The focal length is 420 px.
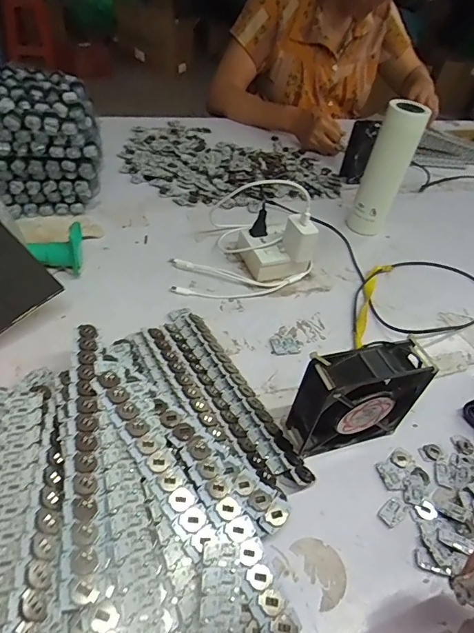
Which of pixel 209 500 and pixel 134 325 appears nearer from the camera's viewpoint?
pixel 209 500

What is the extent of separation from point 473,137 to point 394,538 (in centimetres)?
115.1

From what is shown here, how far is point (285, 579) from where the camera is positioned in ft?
1.146

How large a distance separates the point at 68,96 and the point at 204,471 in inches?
23.30

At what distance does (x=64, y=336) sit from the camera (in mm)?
505

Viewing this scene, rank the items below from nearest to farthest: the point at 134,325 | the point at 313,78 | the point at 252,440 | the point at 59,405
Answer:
the point at 59,405
the point at 252,440
the point at 134,325
the point at 313,78

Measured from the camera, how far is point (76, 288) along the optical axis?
569 millimetres

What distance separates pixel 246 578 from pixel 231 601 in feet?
0.065

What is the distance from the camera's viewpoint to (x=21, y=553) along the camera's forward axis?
28.1 cm

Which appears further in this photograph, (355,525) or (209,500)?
(355,525)

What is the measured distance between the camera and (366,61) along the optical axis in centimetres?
117.7

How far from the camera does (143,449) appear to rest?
14.15 inches

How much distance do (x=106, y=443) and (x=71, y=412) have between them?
0.147ft

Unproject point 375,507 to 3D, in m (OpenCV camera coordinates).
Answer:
(0.134, 0.184, 0.401)

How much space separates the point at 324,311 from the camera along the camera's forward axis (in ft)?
1.954

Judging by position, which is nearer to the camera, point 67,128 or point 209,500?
point 209,500

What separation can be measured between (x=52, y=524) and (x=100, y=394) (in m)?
0.110

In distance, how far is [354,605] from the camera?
1.131 ft

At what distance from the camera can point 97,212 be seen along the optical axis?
69.3cm

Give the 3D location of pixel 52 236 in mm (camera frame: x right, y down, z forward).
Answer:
(-273, -119, 615)

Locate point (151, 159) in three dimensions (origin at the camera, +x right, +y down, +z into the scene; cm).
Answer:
(-17.7, -32.3, 85.7)

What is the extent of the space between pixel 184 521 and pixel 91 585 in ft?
0.258

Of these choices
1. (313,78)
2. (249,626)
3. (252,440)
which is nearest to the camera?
(249,626)
